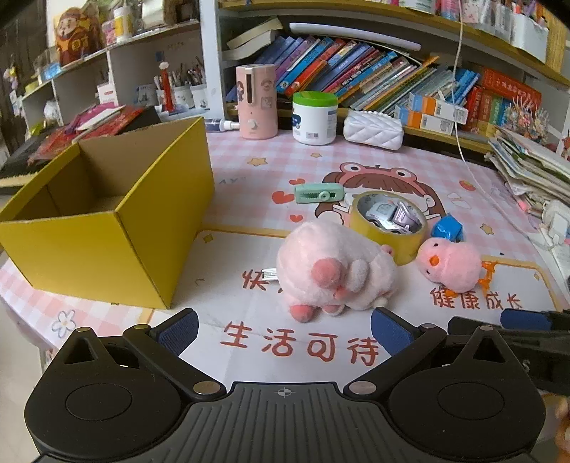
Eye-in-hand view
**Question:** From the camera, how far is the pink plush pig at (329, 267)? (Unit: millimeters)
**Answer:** ~175 millimeters

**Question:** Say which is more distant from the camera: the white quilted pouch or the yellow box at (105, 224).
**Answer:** The white quilted pouch

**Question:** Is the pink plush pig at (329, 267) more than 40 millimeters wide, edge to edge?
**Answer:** Yes

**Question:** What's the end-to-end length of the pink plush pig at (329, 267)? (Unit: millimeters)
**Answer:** ~99 millimeters

